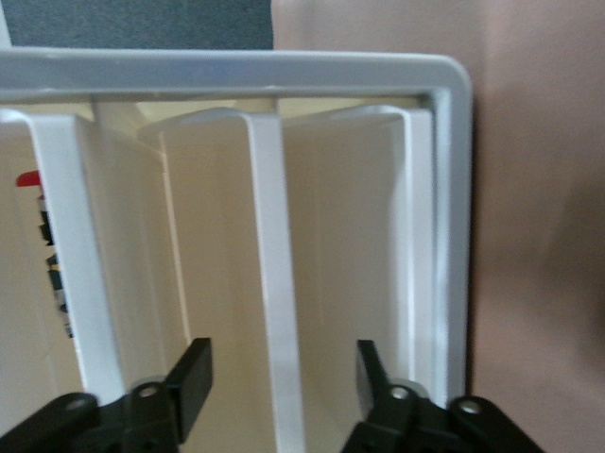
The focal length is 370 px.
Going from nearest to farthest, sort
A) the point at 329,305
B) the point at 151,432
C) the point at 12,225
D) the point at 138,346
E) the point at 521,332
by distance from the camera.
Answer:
1. the point at 151,432
2. the point at 521,332
3. the point at 138,346
4. the point at 12,225
5. the point at 329,305

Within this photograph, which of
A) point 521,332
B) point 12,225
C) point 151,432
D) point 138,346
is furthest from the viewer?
point 12,225

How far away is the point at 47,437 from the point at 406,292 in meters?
0.14

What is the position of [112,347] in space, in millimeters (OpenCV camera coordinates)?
(-71, 44, 135)

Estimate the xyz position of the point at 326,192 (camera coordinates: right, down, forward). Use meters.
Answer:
(0.015, -0.027, 0.261)

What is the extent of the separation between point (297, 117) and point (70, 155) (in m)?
0.09

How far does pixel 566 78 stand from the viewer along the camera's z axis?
0.387ft

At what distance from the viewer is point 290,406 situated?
15.6 centimetres

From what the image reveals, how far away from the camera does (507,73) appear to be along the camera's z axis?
0.14 meters

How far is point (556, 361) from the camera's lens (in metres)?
0.13

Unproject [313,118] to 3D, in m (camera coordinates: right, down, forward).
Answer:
(0.004, -0.051, 0.166)

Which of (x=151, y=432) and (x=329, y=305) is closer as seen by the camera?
(x=151, y=432)

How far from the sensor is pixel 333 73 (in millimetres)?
132

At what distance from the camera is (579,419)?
0.410 feet

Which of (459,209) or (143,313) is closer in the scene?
(459,209)

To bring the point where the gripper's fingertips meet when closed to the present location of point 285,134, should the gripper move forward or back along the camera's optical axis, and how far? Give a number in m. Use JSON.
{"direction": "forward", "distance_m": 0.040}

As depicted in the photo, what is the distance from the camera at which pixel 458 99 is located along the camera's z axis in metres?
0.15

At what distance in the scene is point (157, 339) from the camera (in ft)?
0.73

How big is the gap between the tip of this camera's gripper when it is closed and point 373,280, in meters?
0.07

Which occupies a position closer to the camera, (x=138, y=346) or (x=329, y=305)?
(x=138, y=346)

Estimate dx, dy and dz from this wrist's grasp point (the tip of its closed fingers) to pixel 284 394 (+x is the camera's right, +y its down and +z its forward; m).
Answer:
(0.001, 0.007, -0.009)

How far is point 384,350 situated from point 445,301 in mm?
53

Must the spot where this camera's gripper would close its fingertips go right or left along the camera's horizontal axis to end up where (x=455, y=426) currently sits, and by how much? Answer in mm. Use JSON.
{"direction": "right", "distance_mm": 52}

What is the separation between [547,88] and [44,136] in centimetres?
16.6

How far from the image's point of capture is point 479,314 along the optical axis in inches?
6.61

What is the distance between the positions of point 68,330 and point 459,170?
20.2cm

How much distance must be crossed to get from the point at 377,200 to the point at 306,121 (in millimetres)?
56
